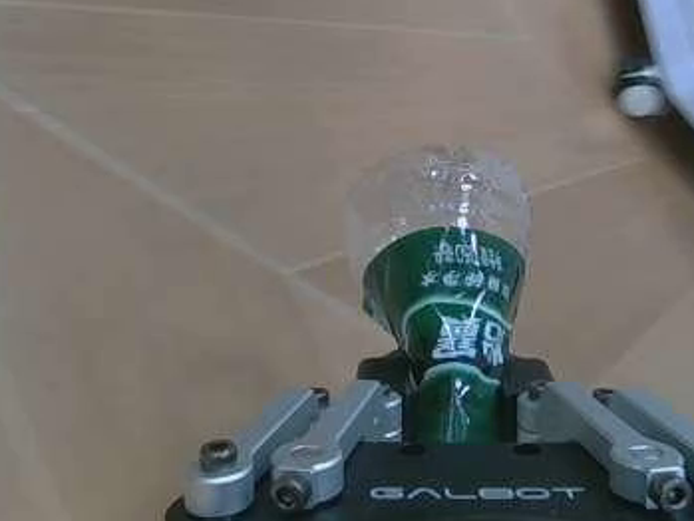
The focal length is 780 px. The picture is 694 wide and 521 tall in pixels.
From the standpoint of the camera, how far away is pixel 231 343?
335mm

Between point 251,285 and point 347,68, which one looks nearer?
point 251,285

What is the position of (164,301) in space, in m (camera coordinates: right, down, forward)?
(-0.072, 0.016, 0.320)

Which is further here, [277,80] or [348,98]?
[348,98]

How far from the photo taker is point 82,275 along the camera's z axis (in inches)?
11.84

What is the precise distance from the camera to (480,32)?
0.643 meters

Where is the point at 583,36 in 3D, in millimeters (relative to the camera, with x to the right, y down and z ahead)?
(263, -249, 835)

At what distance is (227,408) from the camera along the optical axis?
0.322 meters

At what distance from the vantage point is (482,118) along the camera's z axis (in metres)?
0.580

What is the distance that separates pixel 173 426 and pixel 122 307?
49mm

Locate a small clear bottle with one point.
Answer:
(442,271)

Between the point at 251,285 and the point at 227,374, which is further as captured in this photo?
the point at 251,285

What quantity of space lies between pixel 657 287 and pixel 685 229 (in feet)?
0.518

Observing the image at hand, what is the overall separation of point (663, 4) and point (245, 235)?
668 millimetres

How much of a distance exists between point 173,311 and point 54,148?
0.080 metres

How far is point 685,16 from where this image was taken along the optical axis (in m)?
0.787

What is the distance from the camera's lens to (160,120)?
1.174 ft

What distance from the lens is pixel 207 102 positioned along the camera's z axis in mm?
382
